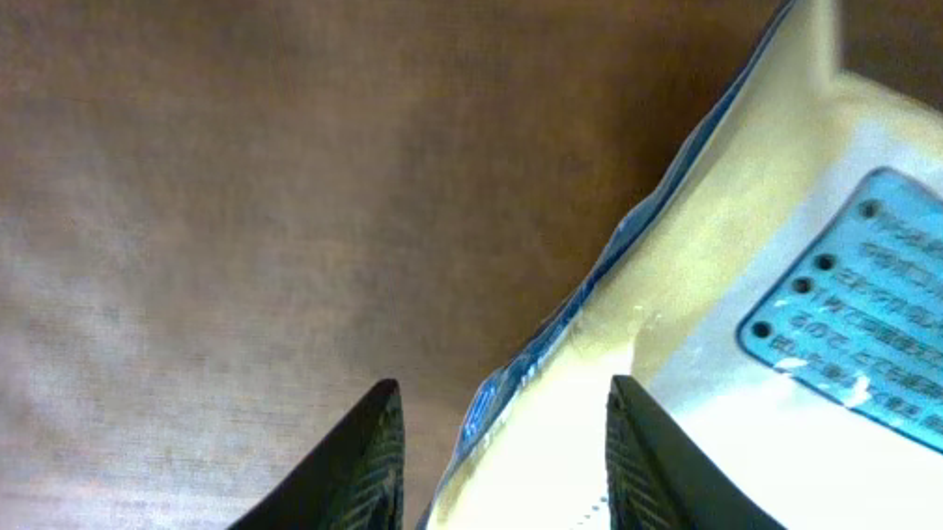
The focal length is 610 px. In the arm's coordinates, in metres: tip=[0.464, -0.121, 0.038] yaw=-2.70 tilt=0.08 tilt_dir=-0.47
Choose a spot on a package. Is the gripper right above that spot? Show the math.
Package: pixel (837, 293)
Spot straight below the gripper: (515, 271)
Error right in the picture ~ 0.058 m
Error up in the picture ~ 0.011 m (as if seen from straight overhead; perspective puts the point's pixel below the landing spot)
Picture right, in the arm's axes = (cos(yaw), sin(yaw)) = (cos(-2.70), sin(-2.70)) = (-0.904, -0.427)
Picture up, in the arm's axes = (-sin(yaw), cos(yaw)) = (0.427, -0.904)
Move = error right * picture right + error up * picture up = 0.058 * (-0.904, -0.427) + 0.011 * (0.427, -0.904) = (-0.048, -0.035) m
Target = tip + move = (0.464, -0.121) + (-0.048, -0.035) = (0.416, -0.156) m
Distance to move = sqrt((-0.048)**2 + (-0.035)**2) = 0.059 m
Lined up (within 0.02 m)? 0.059 >= 0.02, so no
